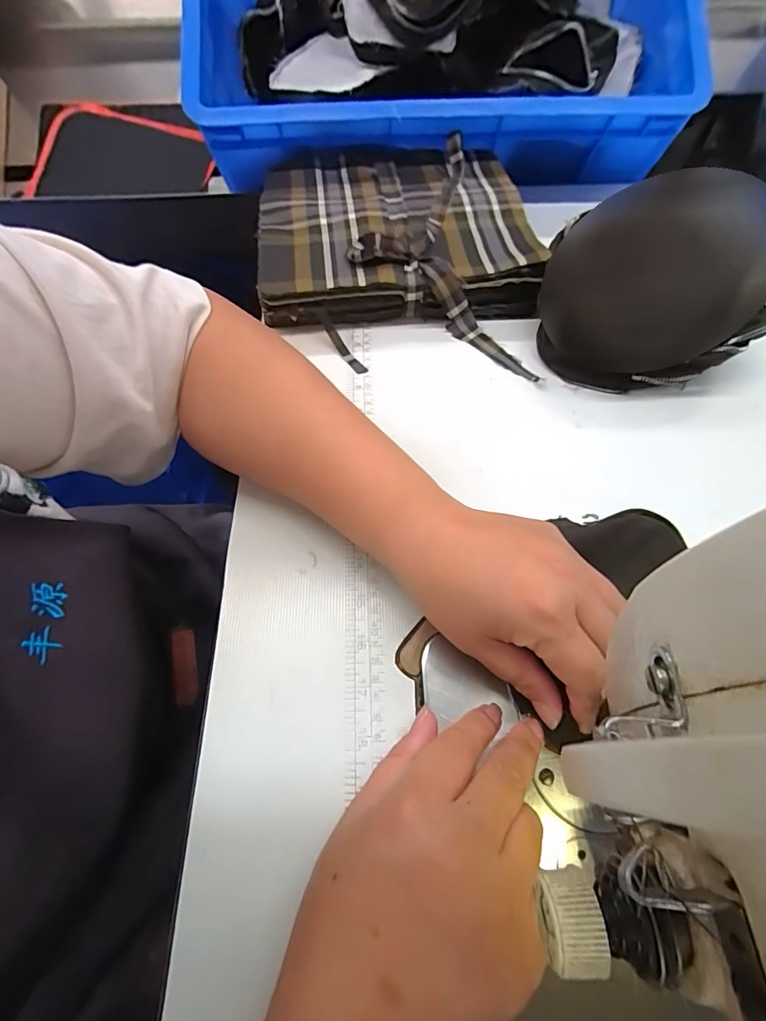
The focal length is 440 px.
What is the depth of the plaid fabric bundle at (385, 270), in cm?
42.2
